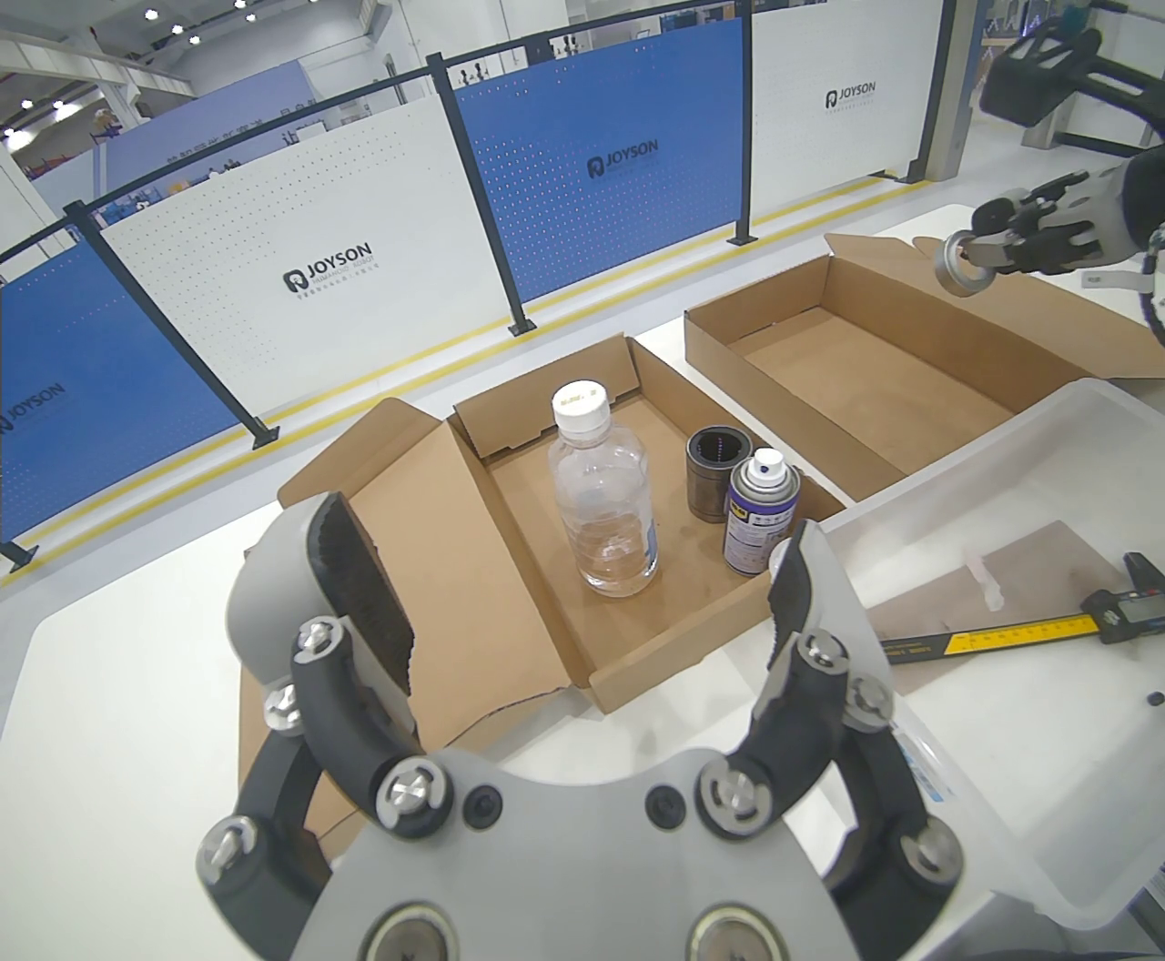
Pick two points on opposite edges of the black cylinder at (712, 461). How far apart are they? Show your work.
Physical size ≈ 8.0 cm
Opposite edges: (693, 514), (726, 426)
Size in the image = √((726 - 693)² + (514 - 426)²) = 94 px
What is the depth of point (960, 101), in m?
2.378
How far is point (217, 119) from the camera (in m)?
1.995
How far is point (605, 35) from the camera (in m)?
1.884
